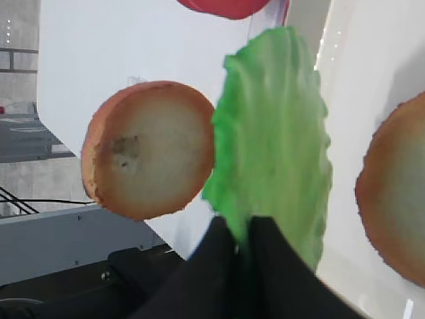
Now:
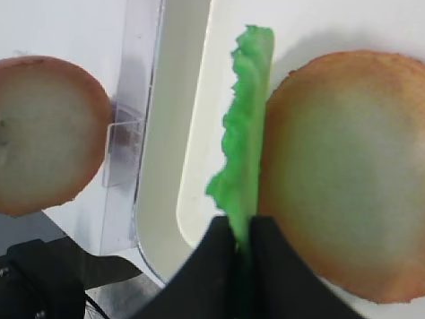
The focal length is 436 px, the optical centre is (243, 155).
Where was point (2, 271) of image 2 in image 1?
[104, 275]
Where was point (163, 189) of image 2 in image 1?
hidden
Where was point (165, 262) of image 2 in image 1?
hidden
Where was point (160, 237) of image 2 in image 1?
hidden
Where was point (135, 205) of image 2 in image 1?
hidden
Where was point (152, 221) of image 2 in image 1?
hidden
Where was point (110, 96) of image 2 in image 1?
hidden
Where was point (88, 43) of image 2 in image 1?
[199, 70]
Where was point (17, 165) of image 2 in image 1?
[144, 175]
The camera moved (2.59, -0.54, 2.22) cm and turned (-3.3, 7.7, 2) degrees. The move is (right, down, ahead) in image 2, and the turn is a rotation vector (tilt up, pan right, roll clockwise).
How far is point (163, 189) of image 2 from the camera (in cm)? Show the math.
Match in image 1: hidden, so can't triangulate
Estimated depth ≈ 25.6 cm
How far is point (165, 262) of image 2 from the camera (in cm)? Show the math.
Match in image 1: hidden, so can't triangulate
Estimated depth ≈ 25.1 cm
